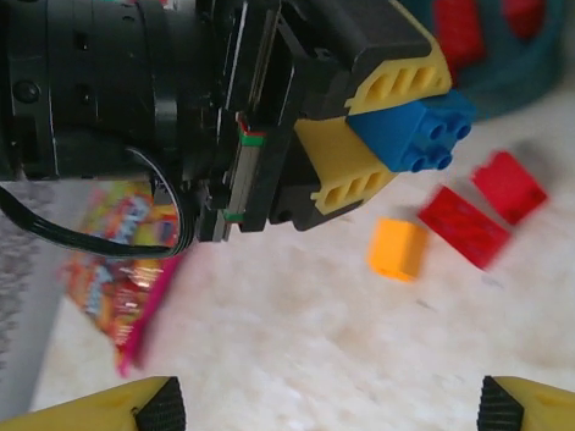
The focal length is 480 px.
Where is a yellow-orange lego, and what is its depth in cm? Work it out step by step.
Location: (398, 243)
Opposite edges: (390, 277), (404, 222)
Size in the image = √((404 − 390)² + (277 − 222)²) = 57 px
Real size ≈ 4.4 cm
Distance = focal length × real size ÷ size in the image = 480 × 4.4 ÷ 57 = 37.1 cm
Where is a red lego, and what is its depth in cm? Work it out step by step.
Location: (449, 216)
Opposite edges: (449, 243), (476, 210)
Size in the image = √((476 − 449)² + (243 − 210)²) = 43 px
Real size ≈ 3.0 cm
Distance = focal length × real size ÷ size in the image = 480 × 3.0 ÷ 43 = 33.5 cm
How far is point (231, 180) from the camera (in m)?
0.161
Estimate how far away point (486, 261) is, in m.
0.328
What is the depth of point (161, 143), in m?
0.144
